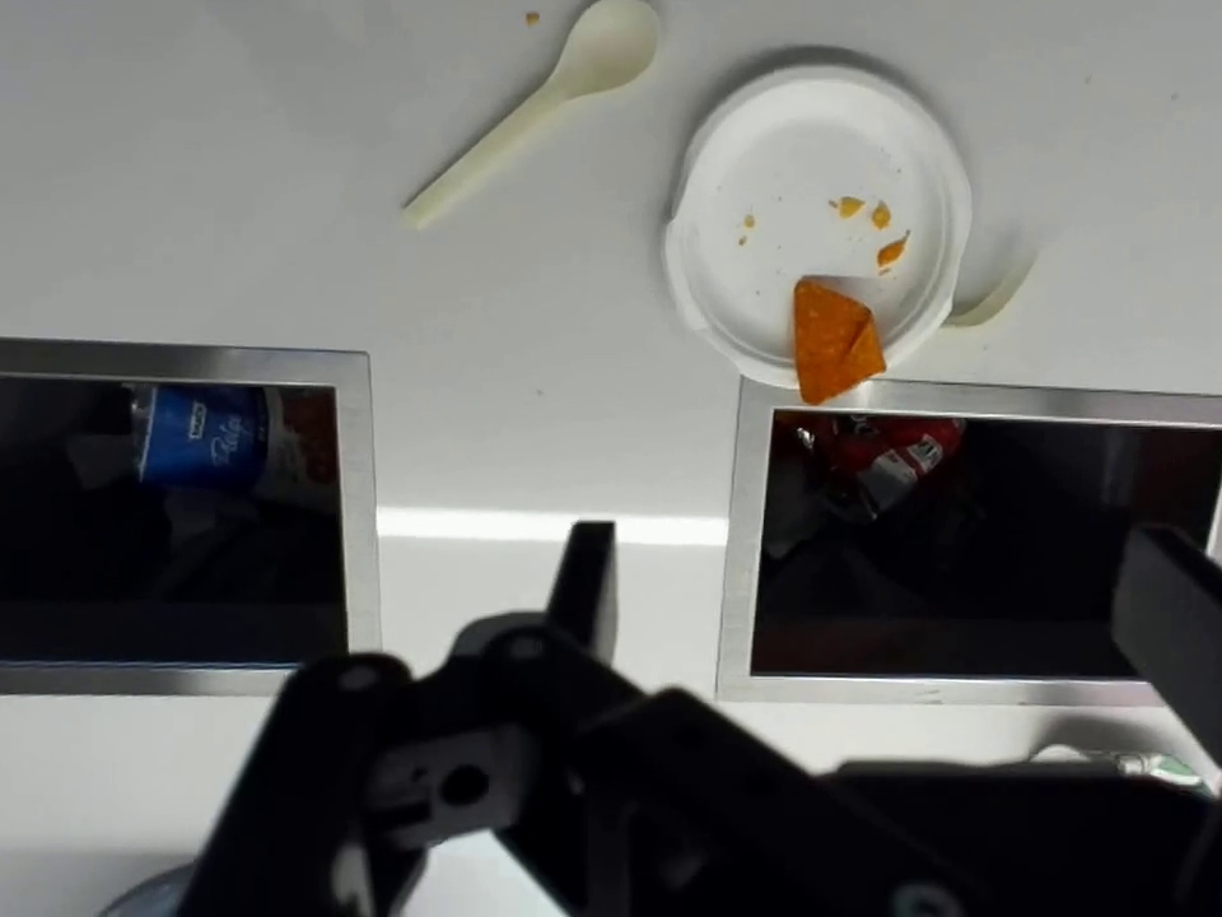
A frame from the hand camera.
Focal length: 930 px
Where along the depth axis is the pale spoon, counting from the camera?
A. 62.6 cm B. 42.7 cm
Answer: B
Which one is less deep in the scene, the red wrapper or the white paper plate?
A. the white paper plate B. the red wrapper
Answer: A
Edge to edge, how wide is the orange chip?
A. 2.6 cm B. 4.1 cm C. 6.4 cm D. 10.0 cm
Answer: B
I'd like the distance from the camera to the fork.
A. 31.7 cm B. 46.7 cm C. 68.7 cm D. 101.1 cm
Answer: B
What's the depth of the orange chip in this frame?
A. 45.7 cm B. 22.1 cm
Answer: A
